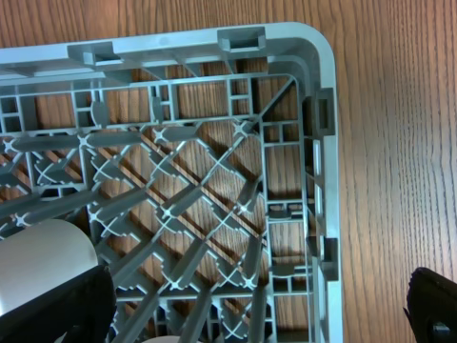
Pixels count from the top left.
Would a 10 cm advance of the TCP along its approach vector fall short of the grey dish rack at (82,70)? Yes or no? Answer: yes
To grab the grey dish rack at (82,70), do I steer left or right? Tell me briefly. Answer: For the grey dish rack at (82,70), it's left.
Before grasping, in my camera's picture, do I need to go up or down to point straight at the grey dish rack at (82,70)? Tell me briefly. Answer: It's up.
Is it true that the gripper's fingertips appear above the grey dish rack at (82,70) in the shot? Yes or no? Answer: No.
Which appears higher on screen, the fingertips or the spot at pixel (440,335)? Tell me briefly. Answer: In the frame, the fingertips appear higher than the spot at pixel (440,335).
